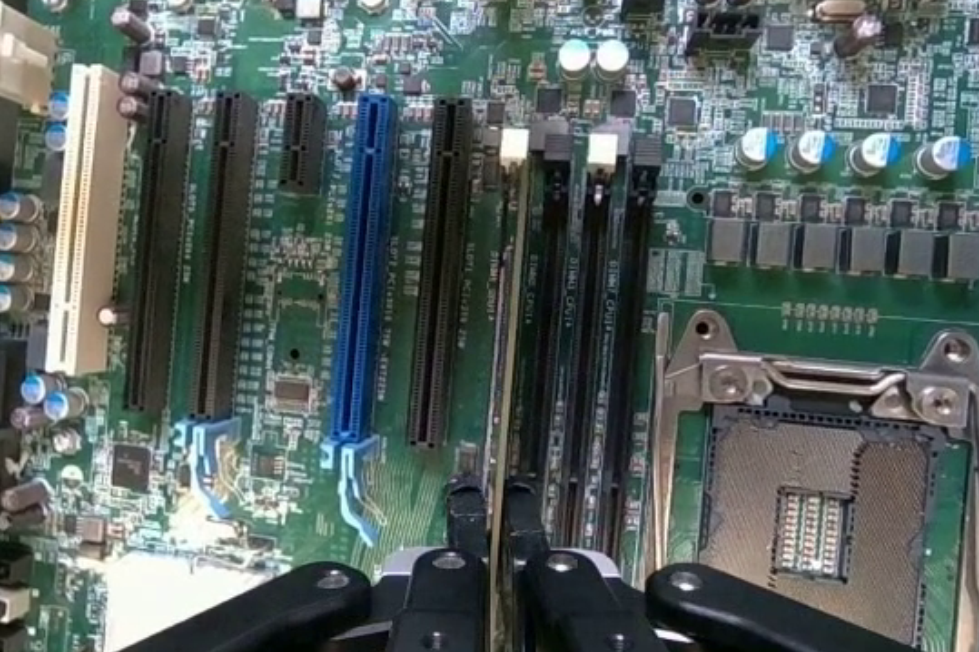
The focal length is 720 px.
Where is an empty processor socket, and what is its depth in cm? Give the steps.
Pixel: (832, 500)
Endpoints: (707, 514), (923, 533)
Apparent size = √((923 − 707)² + (533 − 514)²) = 217 px
Real size ≈ 4.8 cm
Distance from the camera = focal length × real size ÷ apparent size = 720 × 4.8 ÷ 217 = 15.9 cm
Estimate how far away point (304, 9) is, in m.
0.199
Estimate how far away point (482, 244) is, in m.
0.188
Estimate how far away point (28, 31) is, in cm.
20.2
